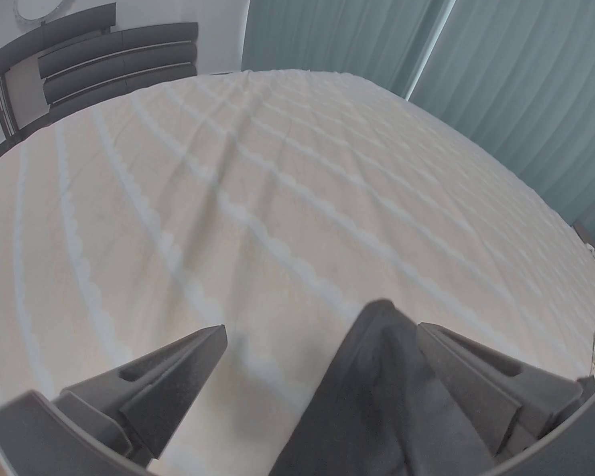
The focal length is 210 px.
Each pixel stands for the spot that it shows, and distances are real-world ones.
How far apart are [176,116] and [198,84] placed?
17.0 centimetres

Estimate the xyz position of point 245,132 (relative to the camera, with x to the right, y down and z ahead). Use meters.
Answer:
(-0.081, -0.157, 0.287)

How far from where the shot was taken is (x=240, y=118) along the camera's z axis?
0.308m

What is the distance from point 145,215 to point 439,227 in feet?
1.131

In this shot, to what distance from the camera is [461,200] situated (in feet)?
1.013

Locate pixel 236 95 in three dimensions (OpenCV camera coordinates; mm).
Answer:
(-134, -295, 375)

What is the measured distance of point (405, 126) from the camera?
484 millimetres

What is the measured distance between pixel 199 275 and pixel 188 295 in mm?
17

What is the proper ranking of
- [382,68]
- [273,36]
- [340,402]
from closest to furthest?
[340,402] < [382,68] < [273,36]

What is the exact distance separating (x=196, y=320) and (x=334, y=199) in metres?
0.182

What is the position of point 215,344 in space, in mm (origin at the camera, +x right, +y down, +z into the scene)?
(-40, 51, 92)

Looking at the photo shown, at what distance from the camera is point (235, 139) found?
10.54 inches

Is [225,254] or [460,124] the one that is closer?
[225,254]

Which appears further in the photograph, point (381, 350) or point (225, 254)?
point (225, 254)

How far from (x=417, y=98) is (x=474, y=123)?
0.379 meters

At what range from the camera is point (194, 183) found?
0.207 m

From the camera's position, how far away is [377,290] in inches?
6.88

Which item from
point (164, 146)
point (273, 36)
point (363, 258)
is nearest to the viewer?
point (363, 258)

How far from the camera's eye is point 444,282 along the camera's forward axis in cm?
19.1

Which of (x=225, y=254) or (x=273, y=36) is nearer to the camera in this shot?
(x=225, y=254)

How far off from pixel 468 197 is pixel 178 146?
0.505 metres

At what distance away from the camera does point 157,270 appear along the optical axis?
0.148m

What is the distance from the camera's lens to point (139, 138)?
0.243 meters
